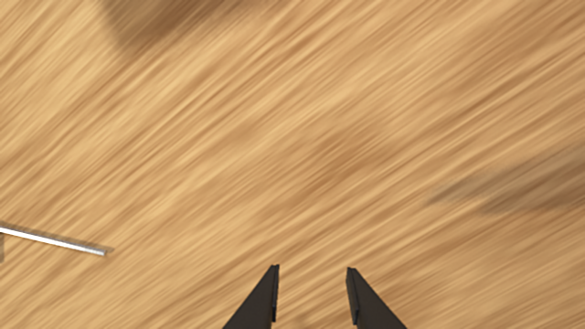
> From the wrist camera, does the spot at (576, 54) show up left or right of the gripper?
right
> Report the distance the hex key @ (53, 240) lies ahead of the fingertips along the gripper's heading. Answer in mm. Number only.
49
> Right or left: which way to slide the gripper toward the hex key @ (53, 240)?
left
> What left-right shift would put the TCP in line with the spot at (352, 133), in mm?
right 22
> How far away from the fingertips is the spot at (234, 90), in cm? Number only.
11
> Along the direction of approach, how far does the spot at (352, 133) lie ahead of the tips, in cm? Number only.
5
